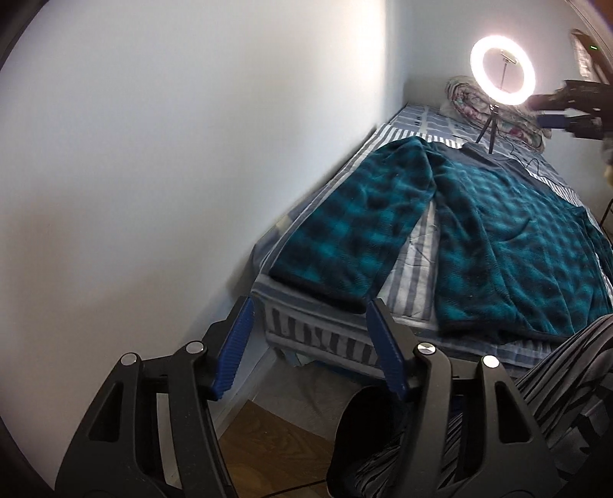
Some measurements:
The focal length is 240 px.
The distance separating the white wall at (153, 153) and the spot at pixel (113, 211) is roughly 5.8 centimeters.
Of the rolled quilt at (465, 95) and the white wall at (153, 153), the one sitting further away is the rolled quilt.
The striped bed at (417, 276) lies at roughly 26.6 centimeters from the camera.
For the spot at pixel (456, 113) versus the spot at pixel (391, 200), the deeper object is the spot at pixel (456, 113).
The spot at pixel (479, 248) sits 27.2 centimeters from the camera.
